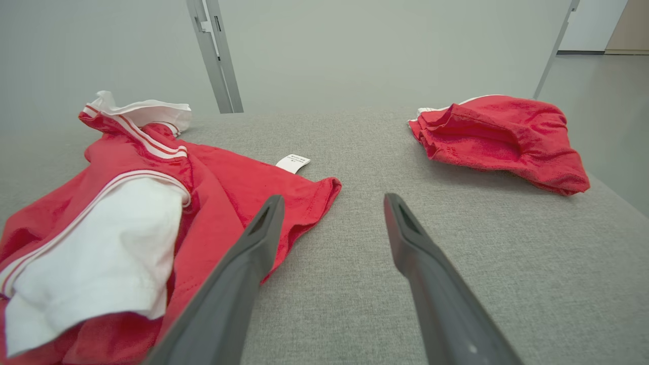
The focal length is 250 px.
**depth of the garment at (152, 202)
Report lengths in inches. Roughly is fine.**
7 in

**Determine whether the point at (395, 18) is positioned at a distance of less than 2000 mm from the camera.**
yes

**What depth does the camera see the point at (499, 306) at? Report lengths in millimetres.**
166 mm

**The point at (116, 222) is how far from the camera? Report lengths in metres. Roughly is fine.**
0.15 m

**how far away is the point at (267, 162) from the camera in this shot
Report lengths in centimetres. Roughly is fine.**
29 cm

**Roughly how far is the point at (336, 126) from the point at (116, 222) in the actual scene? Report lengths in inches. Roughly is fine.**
11 in

